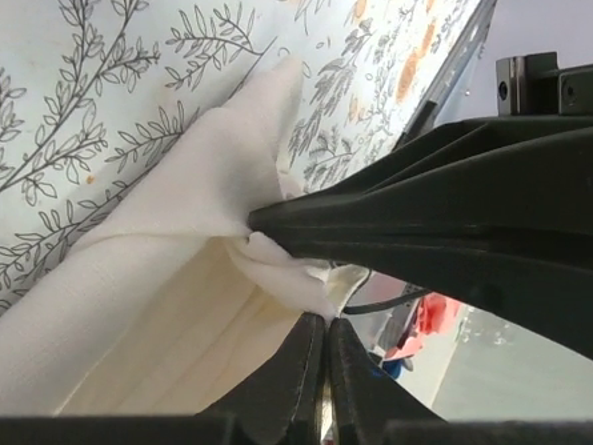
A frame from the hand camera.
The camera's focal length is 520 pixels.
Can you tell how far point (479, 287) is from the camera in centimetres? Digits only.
12.5
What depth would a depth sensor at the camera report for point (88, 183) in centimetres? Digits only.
13.8
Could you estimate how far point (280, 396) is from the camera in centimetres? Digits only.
8.4
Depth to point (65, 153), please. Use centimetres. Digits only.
12.9
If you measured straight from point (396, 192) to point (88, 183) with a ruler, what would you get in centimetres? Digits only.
7.9
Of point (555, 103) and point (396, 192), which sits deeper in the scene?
point (555, 103)
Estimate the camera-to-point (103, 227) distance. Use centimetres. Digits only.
14.1
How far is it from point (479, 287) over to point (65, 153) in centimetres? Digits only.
10.4
